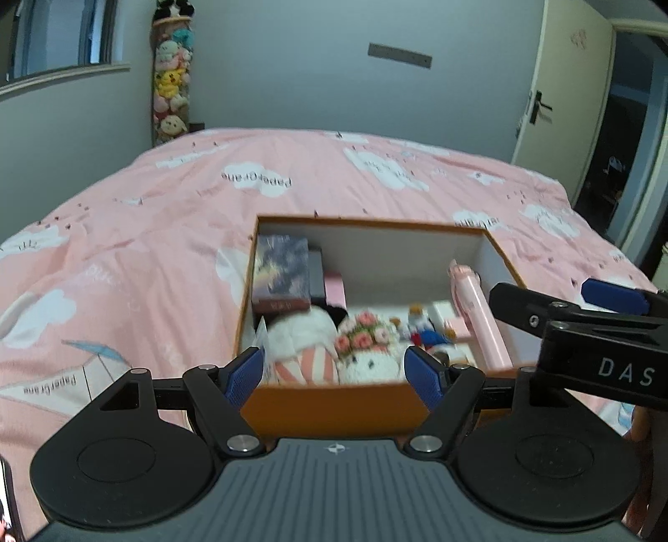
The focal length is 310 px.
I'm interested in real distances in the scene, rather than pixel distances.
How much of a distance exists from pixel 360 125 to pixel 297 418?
6.683 ft

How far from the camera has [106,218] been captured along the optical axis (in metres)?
0.41

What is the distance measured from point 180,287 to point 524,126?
2297 millimetres

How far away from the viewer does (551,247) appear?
24.66 inches

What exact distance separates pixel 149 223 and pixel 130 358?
0.27 metres

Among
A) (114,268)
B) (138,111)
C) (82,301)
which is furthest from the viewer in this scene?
(138,111)

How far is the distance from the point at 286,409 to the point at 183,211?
417 millimetres

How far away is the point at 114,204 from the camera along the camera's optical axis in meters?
0.45

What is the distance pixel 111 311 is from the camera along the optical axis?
0.23 m

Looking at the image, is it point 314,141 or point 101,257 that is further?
point 314,141

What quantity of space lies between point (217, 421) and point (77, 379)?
197 mm

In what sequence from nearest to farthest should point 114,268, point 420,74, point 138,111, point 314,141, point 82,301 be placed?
point 82,301 < point 114,268 < point 314,141 < point 138,111 < point 420,74

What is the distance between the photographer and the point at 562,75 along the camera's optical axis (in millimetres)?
1416

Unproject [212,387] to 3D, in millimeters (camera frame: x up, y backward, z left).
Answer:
(-32, -84, 37)

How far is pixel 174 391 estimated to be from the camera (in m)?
0.08

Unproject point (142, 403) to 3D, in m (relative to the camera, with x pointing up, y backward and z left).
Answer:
(-0.034, -0.069, 0.053)

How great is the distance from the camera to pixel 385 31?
4.998ft

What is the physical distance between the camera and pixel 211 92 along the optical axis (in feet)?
5.67

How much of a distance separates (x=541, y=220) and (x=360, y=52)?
5.294ft

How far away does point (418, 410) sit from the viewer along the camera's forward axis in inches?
9.48

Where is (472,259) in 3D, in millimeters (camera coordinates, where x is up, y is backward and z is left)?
(28, -408, -190)

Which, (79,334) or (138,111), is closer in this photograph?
(79,334)

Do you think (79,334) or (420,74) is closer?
(79,334)
